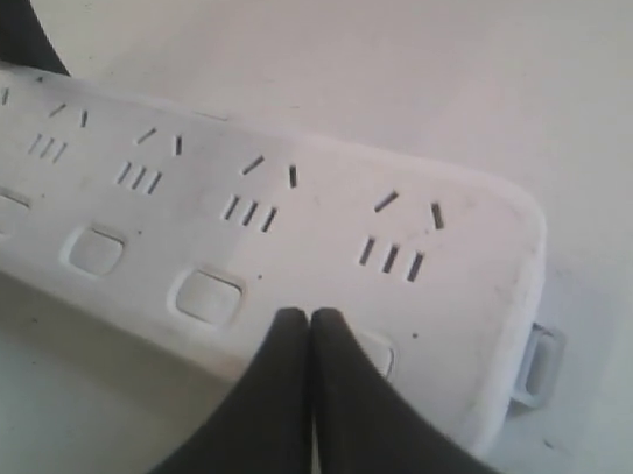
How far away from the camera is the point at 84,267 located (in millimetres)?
150

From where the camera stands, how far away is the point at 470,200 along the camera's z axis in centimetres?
12.9

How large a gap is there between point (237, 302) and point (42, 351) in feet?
0.30

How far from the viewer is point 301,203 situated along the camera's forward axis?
0.14 meters

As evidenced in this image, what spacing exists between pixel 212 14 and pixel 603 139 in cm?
16.6

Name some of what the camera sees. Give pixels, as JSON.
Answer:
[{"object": "end switch", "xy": [380, 355]}]

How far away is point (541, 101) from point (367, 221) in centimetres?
8.4

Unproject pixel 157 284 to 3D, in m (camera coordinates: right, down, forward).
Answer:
(-0.039, 0.012, 0.142)

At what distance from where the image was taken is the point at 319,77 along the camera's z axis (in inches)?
8.39

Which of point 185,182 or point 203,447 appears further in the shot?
point 185,182

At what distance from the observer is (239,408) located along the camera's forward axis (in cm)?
8.2

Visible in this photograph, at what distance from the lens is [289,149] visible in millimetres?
150

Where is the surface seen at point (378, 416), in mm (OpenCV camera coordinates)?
(9, 25, 83)

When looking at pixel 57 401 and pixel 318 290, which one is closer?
pixel 318 290

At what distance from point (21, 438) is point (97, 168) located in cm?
8.4

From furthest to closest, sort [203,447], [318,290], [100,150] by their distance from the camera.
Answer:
[100,150] → [318,290] → [203,447]

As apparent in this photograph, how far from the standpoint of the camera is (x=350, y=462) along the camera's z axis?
0.07 m

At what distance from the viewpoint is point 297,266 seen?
0.13 metres
